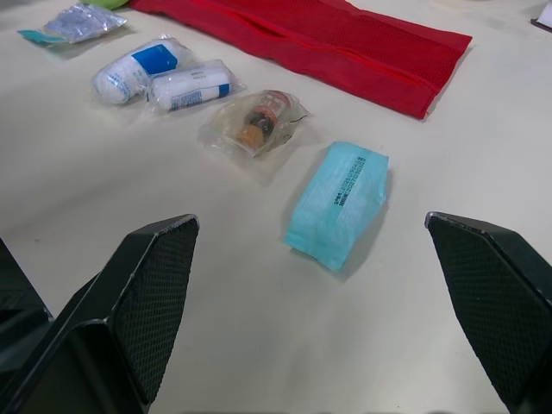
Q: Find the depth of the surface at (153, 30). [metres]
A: 0.405 m
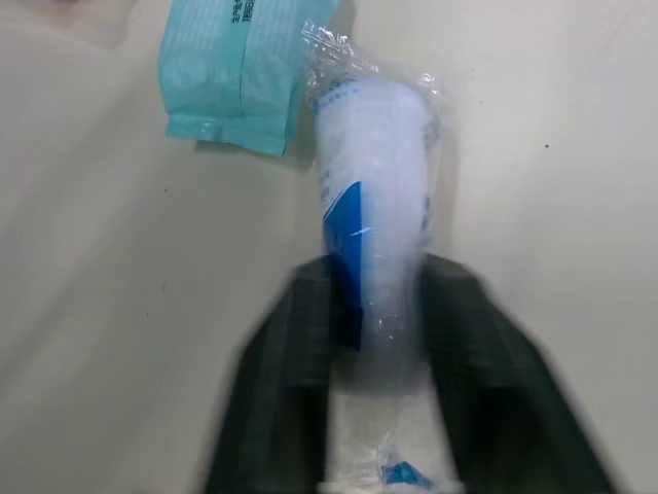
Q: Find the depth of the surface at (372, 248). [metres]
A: 0.086 m
